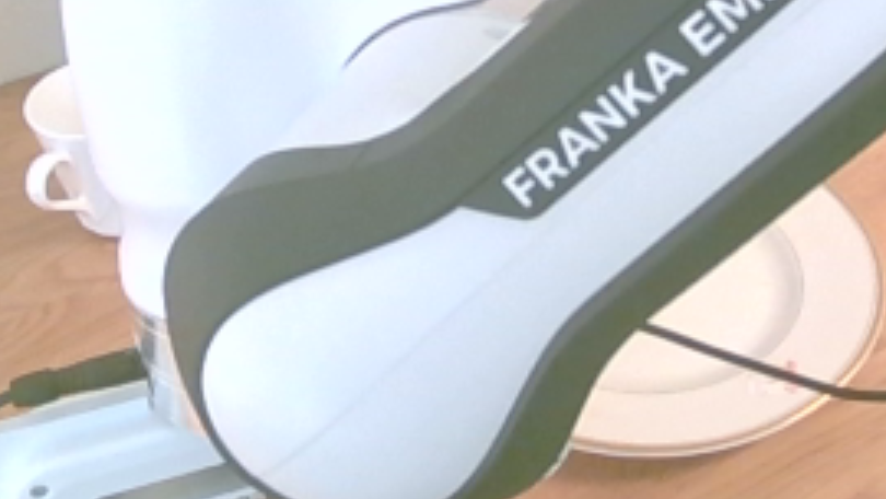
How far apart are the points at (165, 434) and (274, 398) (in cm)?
17.5
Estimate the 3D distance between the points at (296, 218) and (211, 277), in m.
0.026
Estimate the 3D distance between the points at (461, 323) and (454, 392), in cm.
1.6
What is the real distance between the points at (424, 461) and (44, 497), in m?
0.207
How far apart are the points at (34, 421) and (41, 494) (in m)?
0.023
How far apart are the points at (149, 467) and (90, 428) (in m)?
0.023
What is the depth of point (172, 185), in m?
0.363
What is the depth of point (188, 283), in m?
0.282
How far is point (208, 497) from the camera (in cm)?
44.0
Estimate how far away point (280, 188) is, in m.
0.270
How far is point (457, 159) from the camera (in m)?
0.252
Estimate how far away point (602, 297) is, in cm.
25.8
